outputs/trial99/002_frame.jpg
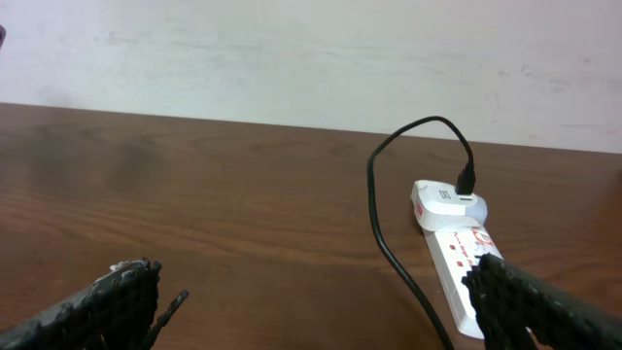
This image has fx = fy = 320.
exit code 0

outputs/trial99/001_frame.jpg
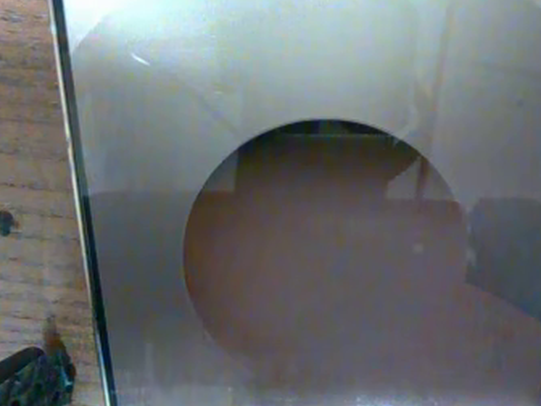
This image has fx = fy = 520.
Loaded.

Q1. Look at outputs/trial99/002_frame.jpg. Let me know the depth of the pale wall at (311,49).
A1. About 21.3 inches.

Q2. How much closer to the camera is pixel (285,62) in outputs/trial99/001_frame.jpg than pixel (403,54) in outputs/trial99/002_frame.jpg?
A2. 18.0 inches.

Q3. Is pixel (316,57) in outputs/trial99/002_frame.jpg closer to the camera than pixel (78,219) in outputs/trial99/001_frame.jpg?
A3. No.

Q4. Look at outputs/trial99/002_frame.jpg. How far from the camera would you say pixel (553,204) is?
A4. About 17.2 inches.

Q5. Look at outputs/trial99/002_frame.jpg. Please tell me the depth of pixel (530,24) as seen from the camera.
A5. About 19.7 inches.

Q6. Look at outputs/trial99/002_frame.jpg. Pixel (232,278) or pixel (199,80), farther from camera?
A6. Pixel (199,80).

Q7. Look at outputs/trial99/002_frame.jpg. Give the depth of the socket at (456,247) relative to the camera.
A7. About 12.3 inches.

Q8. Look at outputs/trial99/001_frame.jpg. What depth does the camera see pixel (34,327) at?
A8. About 3.9 inches.

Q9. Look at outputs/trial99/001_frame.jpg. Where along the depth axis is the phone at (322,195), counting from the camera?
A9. About 3.4 inches.

